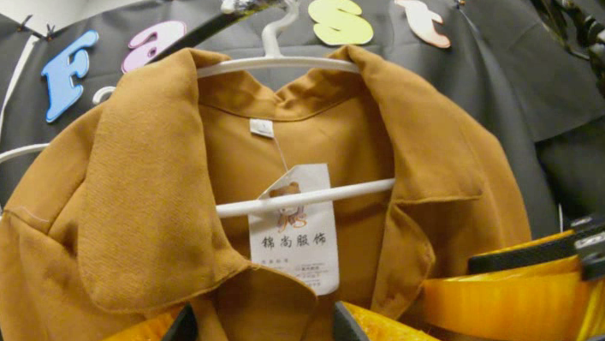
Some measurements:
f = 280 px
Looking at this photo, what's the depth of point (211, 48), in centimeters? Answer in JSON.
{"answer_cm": 62.1}

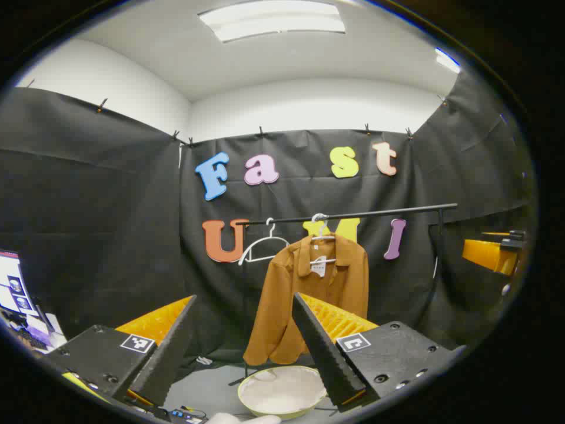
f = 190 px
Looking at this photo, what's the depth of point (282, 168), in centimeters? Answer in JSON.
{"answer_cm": 111.8}

